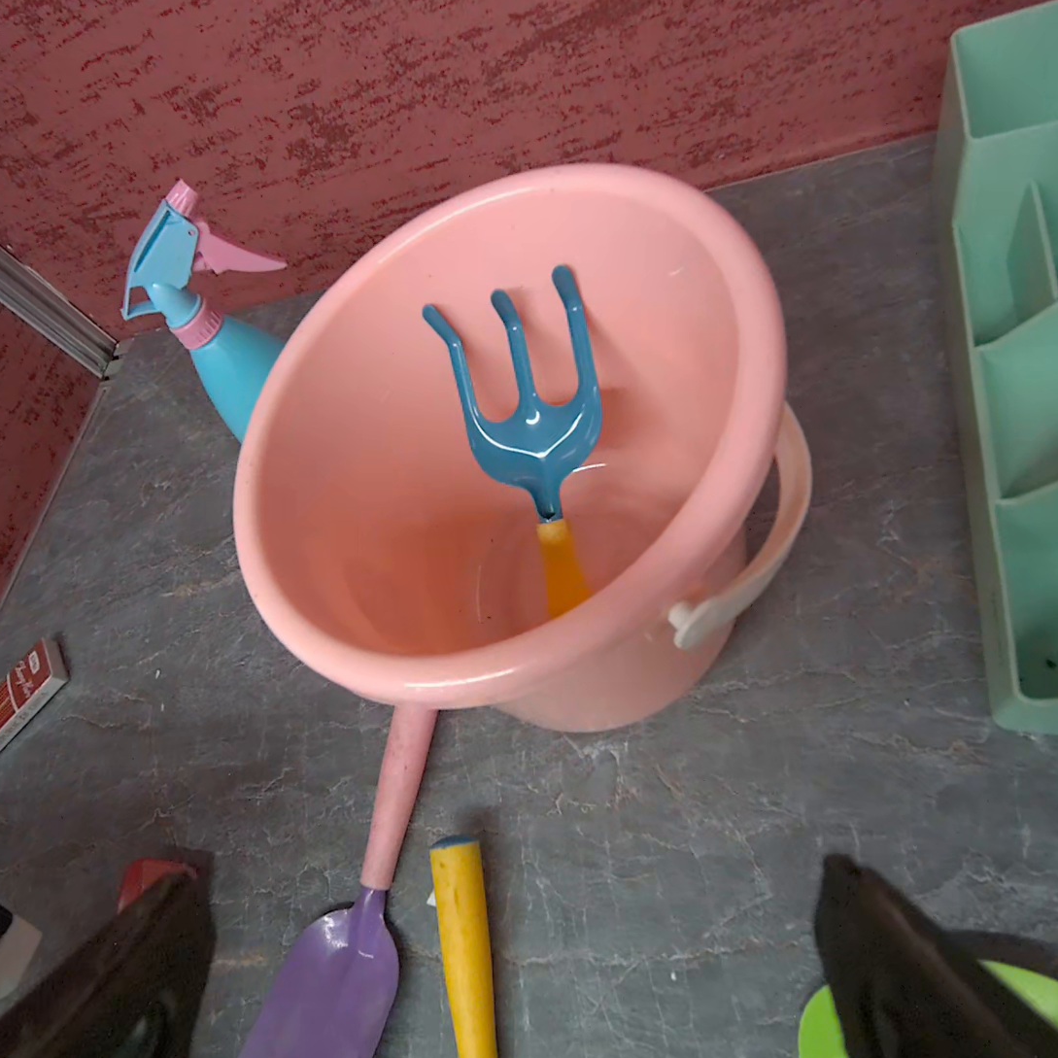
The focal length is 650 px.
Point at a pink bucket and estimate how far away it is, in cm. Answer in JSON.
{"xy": [391, 563], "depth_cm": 33.0}
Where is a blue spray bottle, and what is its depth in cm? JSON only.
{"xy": [235, 353], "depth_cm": 43.1}
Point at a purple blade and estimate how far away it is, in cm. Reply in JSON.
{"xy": [306, 1057], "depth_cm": 32.9}
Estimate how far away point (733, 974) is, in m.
0.287
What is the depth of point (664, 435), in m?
0.363
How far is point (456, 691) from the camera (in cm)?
19.5
